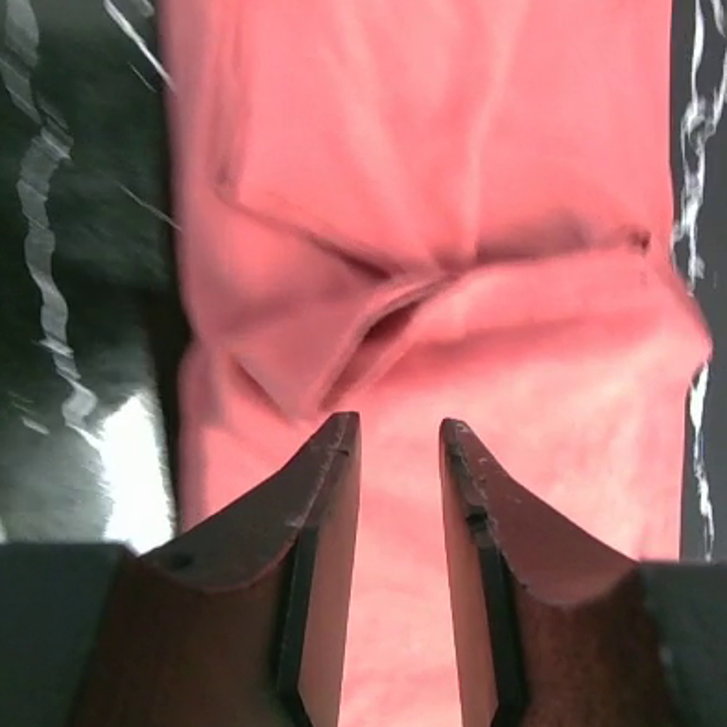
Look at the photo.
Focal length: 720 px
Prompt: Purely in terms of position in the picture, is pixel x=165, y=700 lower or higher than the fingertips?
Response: Lower

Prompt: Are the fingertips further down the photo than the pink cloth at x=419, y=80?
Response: Yes

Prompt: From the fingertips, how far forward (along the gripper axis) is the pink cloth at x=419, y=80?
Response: About 135 mm

